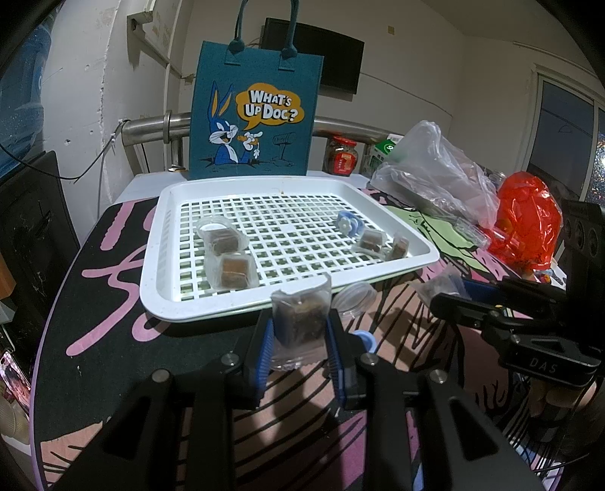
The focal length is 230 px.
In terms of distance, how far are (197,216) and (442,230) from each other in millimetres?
438

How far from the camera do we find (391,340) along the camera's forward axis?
0.185 metres

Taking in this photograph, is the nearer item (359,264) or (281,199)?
(359,264)

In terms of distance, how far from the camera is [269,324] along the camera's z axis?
105mm

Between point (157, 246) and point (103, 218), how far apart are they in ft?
0.668

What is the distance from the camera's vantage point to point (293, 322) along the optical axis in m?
0.103

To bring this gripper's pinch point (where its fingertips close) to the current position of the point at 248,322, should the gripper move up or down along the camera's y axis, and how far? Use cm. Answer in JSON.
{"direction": "down", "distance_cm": 2.1}

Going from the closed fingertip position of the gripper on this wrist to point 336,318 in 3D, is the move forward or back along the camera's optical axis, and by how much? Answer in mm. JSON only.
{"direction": "back", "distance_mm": 21}

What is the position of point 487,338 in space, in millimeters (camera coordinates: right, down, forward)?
(118, 53, 103)

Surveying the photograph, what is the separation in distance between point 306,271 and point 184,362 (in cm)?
13.8

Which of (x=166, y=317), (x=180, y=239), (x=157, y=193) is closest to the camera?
(x=166, y=317)

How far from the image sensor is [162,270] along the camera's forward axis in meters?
0.175

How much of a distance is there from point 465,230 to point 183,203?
20.76 inches

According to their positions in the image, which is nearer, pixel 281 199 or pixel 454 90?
pixel 281 199

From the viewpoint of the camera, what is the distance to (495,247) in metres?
0.362

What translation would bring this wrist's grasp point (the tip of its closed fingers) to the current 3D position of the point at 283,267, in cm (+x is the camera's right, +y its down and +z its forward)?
(-1.5, -2.3, 9.6)

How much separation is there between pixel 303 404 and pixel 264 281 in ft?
0.363

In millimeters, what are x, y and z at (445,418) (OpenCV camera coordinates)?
(42, 47, 44)

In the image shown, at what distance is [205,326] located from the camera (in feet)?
0.557

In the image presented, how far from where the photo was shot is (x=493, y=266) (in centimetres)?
31.7

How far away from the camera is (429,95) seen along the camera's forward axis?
164.7 centimetres

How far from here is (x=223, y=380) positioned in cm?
6.5

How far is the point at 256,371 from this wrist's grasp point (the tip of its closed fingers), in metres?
0.060

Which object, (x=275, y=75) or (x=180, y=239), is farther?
(x=275, y=75)

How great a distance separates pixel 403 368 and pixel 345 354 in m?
0.118

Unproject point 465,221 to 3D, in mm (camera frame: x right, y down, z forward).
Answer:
(356, -73, 402)

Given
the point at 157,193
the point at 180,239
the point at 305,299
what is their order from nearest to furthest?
the point at 305,299 < the point at 180,239 < the point at 157,193
